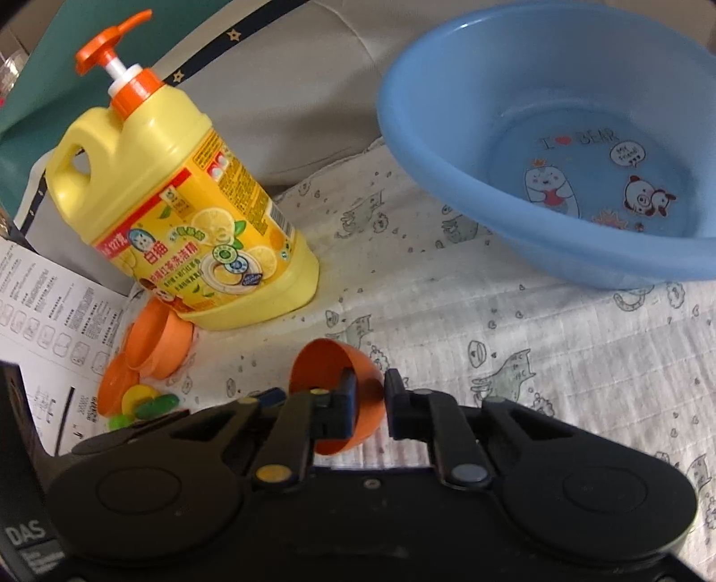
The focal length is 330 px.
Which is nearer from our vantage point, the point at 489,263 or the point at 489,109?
the point at 489,263

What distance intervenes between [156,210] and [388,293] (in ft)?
0.535

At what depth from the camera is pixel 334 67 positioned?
0.822ft

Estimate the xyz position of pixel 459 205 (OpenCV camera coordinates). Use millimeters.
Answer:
(34, -35, 123)

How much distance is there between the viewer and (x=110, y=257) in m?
0.202

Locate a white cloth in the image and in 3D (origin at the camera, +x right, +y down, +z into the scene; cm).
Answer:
(515, 322), at (8.4, 1.5, 18.0)

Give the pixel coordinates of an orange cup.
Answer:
(157, 344)

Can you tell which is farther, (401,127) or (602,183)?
(602,183)

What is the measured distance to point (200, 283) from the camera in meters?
0.226

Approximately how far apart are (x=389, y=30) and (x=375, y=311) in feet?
0.804

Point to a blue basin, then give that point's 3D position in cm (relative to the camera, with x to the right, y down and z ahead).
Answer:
[448, 147], at (5.2, -9.9, 20.4)

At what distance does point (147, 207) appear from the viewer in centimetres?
16.7

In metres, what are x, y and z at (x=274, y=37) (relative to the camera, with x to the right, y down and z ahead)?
(-0.090, -0.242, 0.232)

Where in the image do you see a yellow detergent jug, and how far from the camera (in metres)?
(179, 197), 0.166 metres

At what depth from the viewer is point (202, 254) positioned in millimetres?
203

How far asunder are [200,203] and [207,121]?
54 millimetres

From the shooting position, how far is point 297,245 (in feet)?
0.816

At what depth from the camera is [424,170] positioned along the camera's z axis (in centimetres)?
13.5

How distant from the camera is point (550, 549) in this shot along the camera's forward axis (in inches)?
1.34

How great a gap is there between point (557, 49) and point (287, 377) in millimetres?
347

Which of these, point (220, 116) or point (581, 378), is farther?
point (220, 116)
